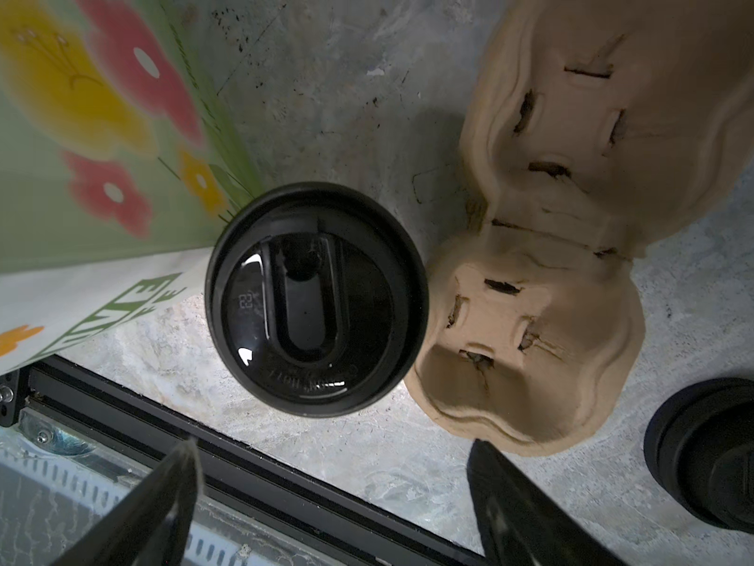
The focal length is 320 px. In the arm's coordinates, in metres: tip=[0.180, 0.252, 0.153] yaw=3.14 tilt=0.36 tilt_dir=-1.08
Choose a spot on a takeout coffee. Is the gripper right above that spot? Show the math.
Takeout coffee: at (315, 298)
Spot straight below the gripper: (340, 413)
Offset right in the image ≈ -0.008 m
Offset up in the image ≈ 0.041 m
Image right, in the arm's axes = (cos(yaw), sin(yaw)) = (cos(3.14), sin(3.14)) = (-1.000, 0.002)
Image up, in the arm's axes = (-sin(yaw), cos(yaw)) = (-0.002, -1.000)
Move = offset right × image right + offset up × image up = -0.008 × (-1.000, 0.002) + 0.041 × (-0.002, -1.000) = (0.008, -0.041) m
New position = tip + move = (0.180, 0.252) + (0.008, -0.041) = (0.188, 0.211) m
Distance to move = √(0.008² + (-0.041)²) = 0.042 m
Lined up (within 0.02 m)? 0.042 ≥ 0.02, so no
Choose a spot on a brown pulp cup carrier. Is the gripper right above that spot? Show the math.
Brown pulp cup carrier: at (553, 245)
Spot straight below the gripper: (340, 413)
Offset right in the image ≈ 0.093 m
Offset up in the image ≈ 0.056 m
Image right, in the arm's axes = (cos(yaw), sin(yaw)) = (cos(3.14), sin(3.14)) = (-1.000, 0.002)
Image up, in the arm's axes = (-sin(yaw), cos(yaw)) = (-0.002, -1.000)
Move = offset right × image right + offset up × image up = 0.093 × (-1.000, 0.002) + 0.056 × (-0.002, -1.000) = (-0.093, -0.056) m
New position = tip + move = (0.180, 0.252) + (-0.093, -0.056) = (0.087, 0.196) m
Distance to move = √((-0.093)² + (-0.056)²) = 0.109 m
Lined up (within 0.02 m)? 0.109 ≥ 0.02, so no
